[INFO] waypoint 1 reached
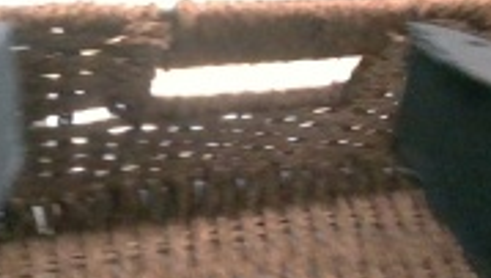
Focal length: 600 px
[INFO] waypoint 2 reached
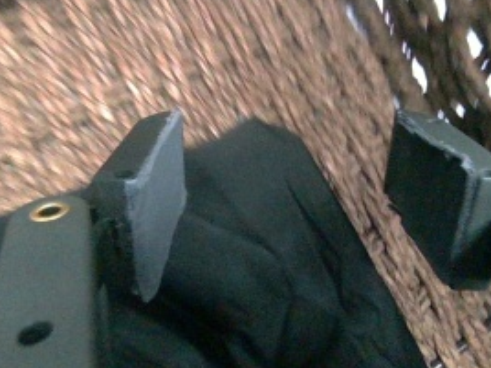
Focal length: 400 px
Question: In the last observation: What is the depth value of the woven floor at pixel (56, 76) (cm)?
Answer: 11.5

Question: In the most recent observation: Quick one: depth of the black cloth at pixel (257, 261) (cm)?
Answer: 11.0

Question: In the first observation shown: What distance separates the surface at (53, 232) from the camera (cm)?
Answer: 24.1

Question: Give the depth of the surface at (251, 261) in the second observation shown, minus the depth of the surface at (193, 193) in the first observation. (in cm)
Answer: -15.8

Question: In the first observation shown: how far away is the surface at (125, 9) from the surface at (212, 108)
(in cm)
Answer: 6.0

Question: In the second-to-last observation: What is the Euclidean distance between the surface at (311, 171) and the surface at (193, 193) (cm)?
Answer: 6.1

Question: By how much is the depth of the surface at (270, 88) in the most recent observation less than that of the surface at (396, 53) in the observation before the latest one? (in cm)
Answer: 11.1

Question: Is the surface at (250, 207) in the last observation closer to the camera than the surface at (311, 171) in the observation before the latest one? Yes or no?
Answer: yes

